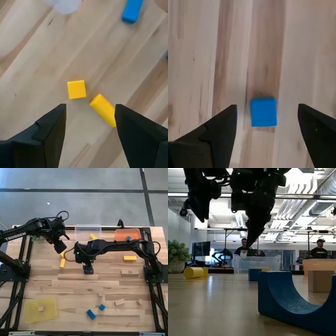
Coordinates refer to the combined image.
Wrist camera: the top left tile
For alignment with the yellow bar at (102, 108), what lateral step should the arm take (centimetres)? Right: 3.2 cm
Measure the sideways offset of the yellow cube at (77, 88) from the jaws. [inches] Left: 0.6 in
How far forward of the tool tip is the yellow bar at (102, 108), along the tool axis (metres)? 0.146 m
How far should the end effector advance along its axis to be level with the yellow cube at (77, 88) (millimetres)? 150 mm
